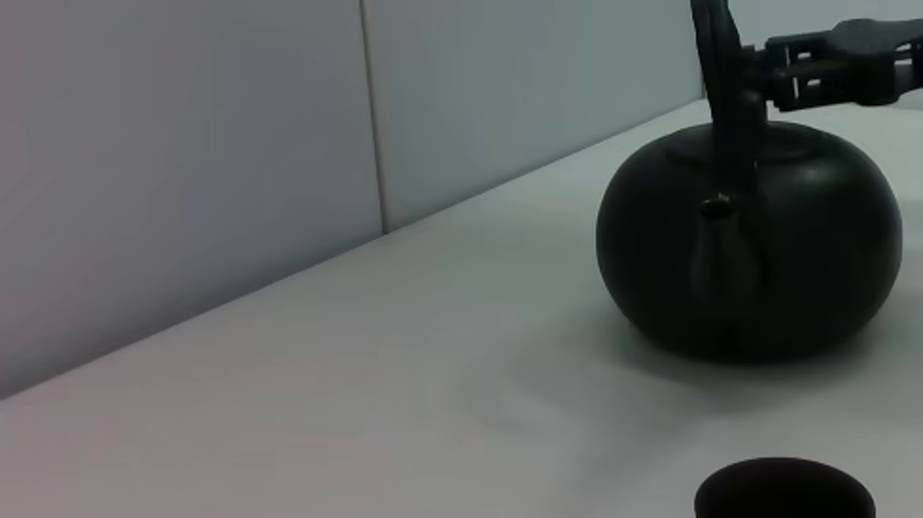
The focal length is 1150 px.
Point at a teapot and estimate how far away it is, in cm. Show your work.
Position in the image: (749, 233)
Edge pixels: (617, 303), (813, 128)
Span in the image = √((813 − 617)² + (303 − 128)²) = 263 px
Physical span ≈ 11.4 cm
Distance from the camera = focal length × physical span ÷ span in the image = 1150 × 11.4 ÷ 263 = 49.8 cm
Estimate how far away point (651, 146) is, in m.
0.522
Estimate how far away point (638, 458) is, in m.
0.421
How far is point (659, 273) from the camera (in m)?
0.476
